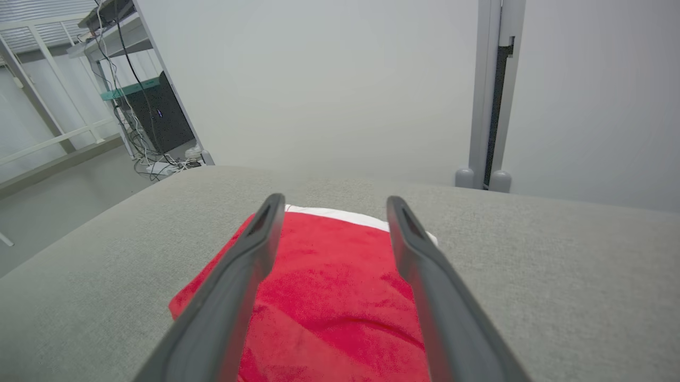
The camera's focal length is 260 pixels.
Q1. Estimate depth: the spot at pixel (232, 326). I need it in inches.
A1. The distance between the lens and the spot at pixel (232, 326) is 2.4 in.

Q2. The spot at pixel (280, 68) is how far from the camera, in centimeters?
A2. Along the camera's viewing axis, the spot at pixel (280, 68) is 69.1 cm out.

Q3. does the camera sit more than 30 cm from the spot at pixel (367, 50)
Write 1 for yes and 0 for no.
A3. 1

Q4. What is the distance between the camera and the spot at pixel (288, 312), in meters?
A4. In camera coordinates, the spot at pixel (288, 312) has a depth of 0.161 m.

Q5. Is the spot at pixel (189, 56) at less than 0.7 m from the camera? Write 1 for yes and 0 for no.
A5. 0

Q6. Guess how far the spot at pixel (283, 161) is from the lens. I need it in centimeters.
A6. The estimated depth of the spot at pixel (283, 161) from the camera is 88.3 cm.

